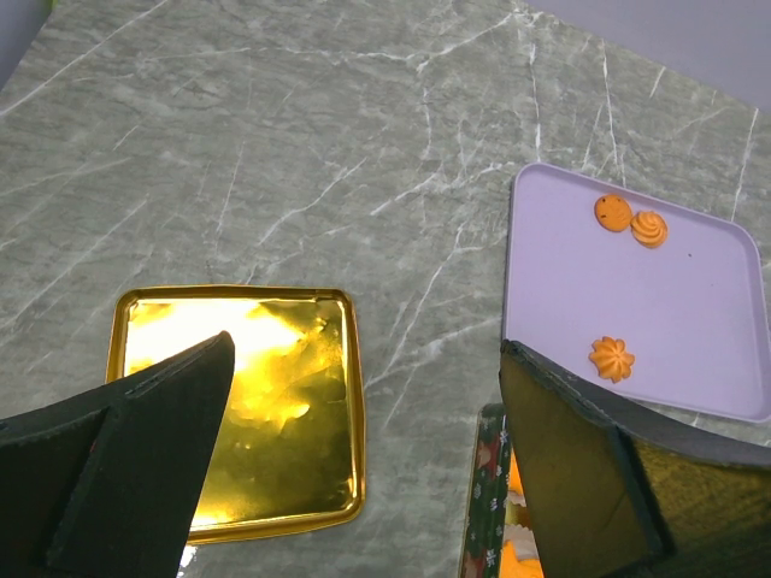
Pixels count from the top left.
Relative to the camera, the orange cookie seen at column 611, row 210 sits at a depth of 49.0 cm.
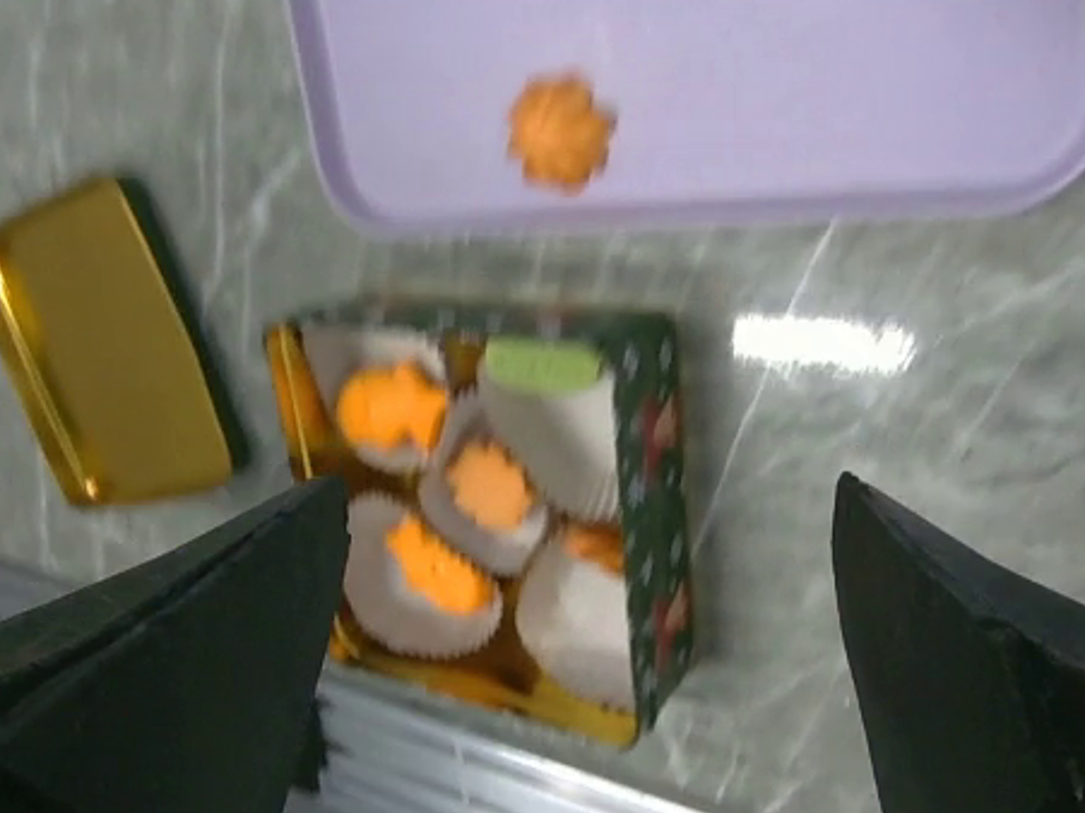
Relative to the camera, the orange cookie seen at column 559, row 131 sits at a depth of 34.6 cm.
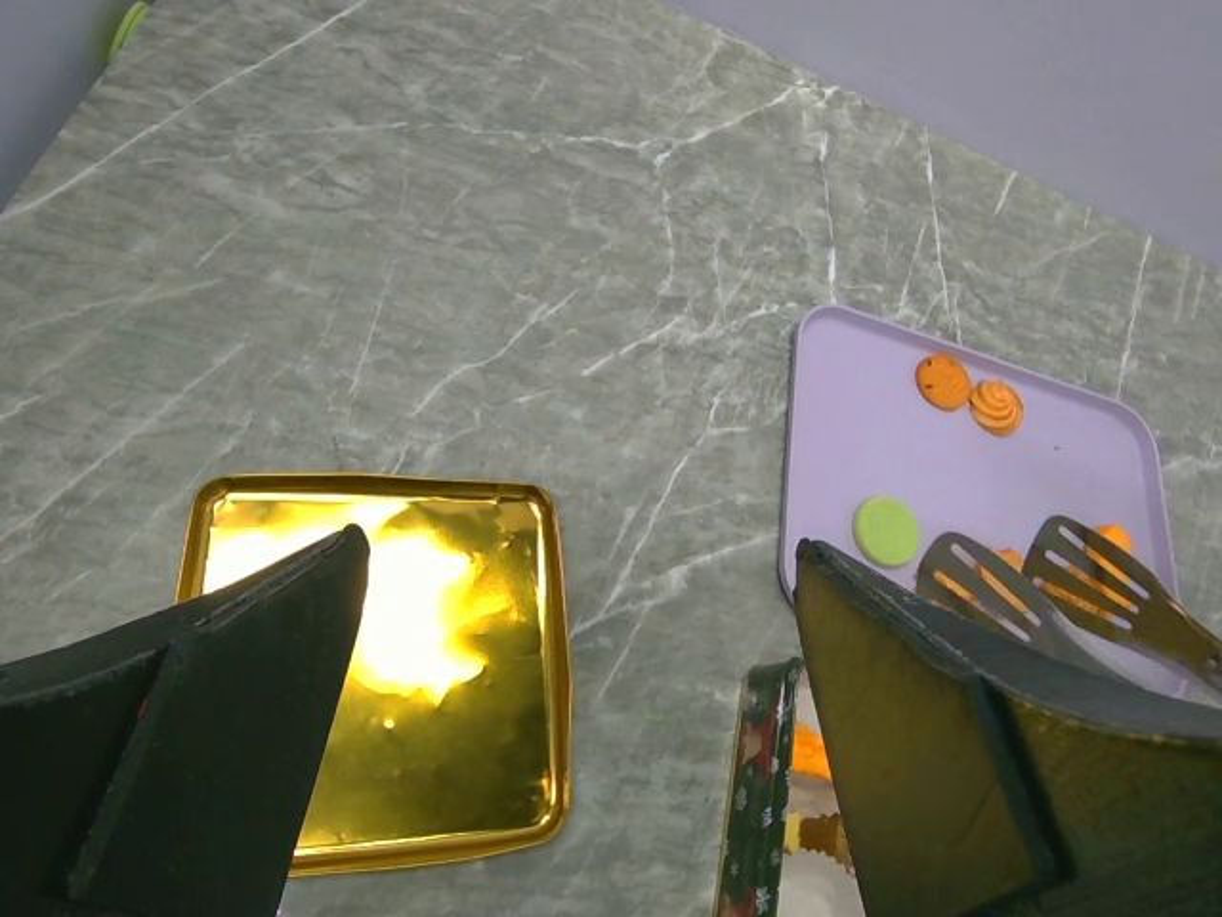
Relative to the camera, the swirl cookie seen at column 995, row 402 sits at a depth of 52.1 cm.
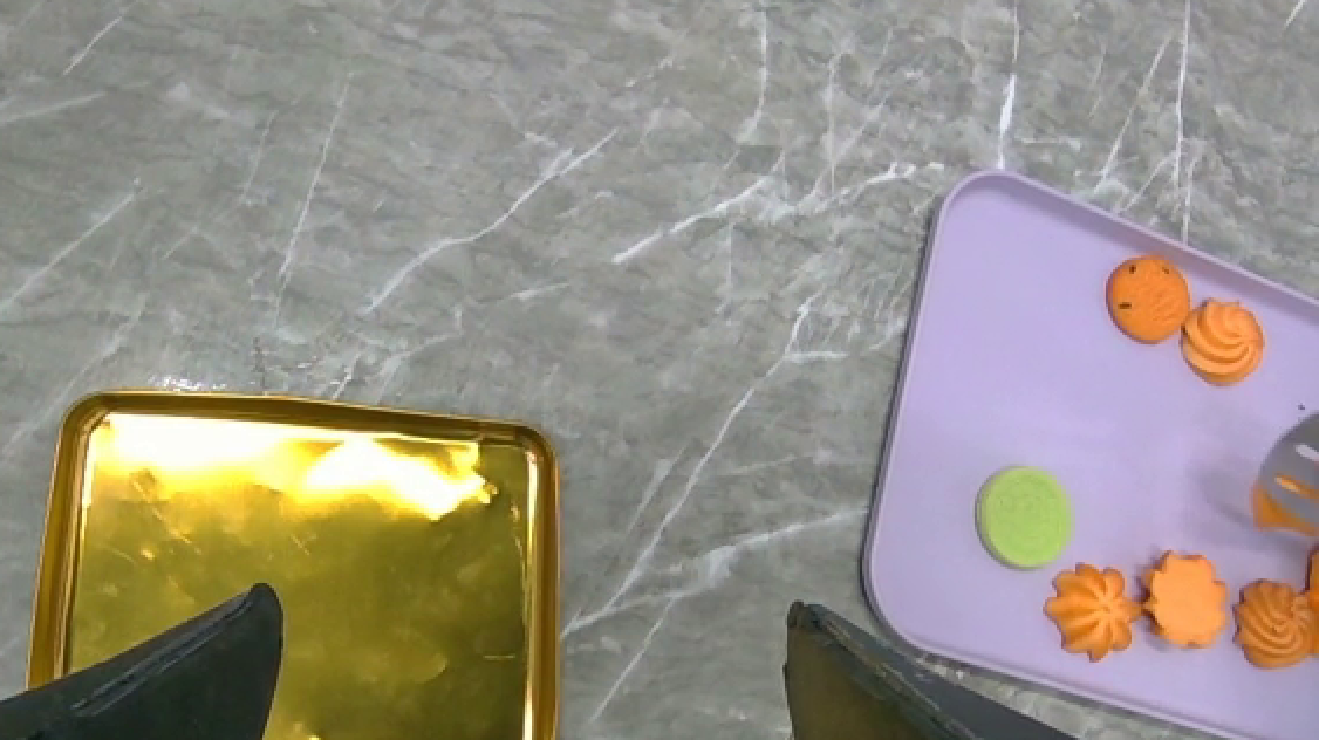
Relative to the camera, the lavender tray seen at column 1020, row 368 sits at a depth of 41.5 cm.
